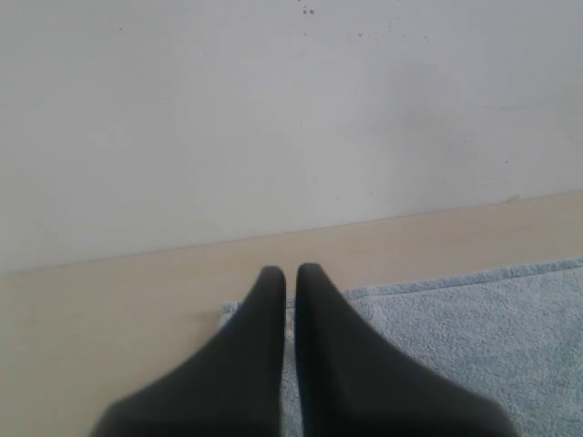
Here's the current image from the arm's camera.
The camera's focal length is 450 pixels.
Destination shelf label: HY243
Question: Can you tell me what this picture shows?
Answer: A robot's dark gripper points toward a grayish-blue cloth lying on a light tan surface, with a plain pale wall behind it.

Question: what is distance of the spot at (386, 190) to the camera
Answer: ~70.1 centimeters

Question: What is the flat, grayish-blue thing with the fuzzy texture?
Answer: It looks like a towel or a similar piece of cloth.

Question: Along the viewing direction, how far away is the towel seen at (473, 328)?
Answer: ~43.9 centimeters

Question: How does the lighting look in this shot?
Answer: Dim and fairly even

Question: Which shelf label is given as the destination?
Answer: HY243

